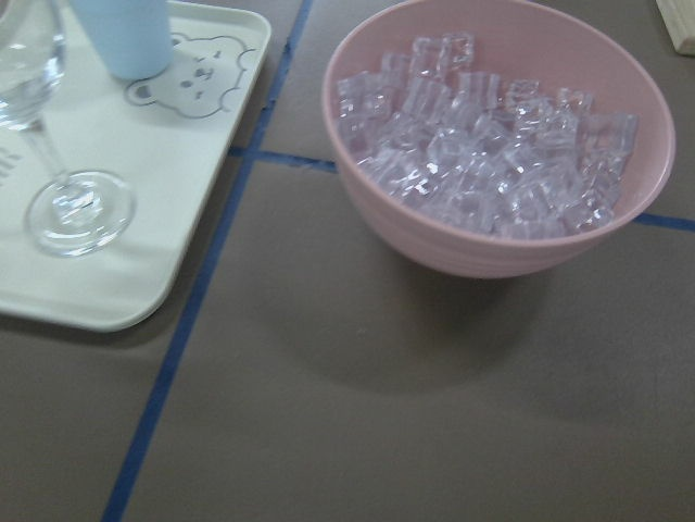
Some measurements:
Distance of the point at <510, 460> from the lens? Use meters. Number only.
0.280
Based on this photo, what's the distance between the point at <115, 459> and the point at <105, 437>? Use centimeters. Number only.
1.4
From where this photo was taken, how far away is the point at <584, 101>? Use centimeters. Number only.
32.8
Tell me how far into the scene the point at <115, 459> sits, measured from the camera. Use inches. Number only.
10.7
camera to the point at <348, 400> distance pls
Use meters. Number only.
0.293
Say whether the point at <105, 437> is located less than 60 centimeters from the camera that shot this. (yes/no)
yes
